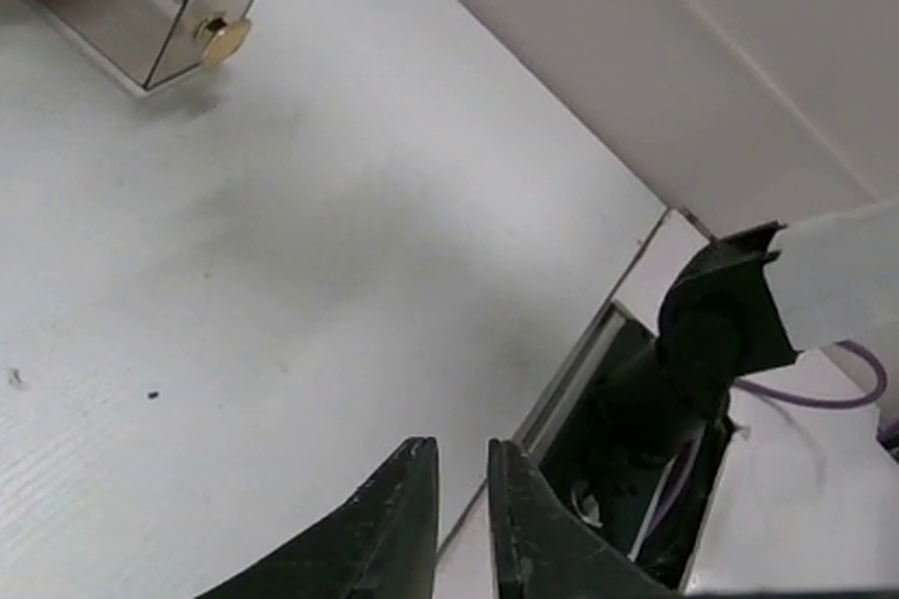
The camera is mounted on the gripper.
<question>Sliding the gold knob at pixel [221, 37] straight sideways out of the frame, which way is the longer trip, right or left?
1: right 2: left</question>
<answer>1</answer>
<question>To keep the gold knob in the shot while discarding one half, left or right, which half goes?
1: right 2: left</question>
<answer>1</answer>
